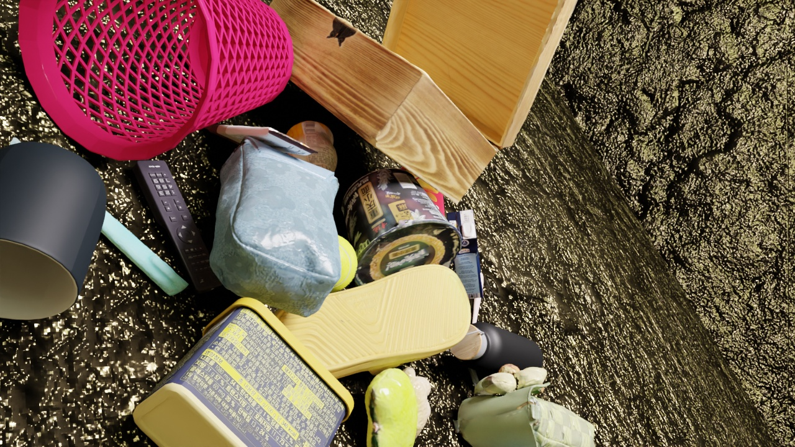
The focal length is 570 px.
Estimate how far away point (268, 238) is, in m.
0.488
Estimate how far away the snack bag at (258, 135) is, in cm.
60.4
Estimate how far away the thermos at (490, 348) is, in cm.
75.5
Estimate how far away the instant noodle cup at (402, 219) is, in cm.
70.8
